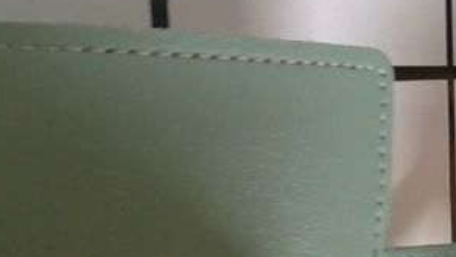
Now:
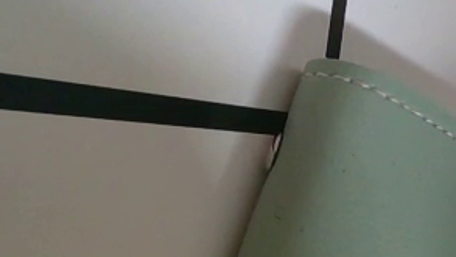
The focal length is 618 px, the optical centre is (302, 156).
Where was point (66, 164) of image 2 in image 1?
out of view
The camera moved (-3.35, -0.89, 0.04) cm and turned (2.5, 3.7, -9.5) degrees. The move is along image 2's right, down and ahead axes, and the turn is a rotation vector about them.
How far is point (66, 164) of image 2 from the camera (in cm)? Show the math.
Match in image 1: out of view, so can't triangulate
Estimated depth ~ 7.4 cm
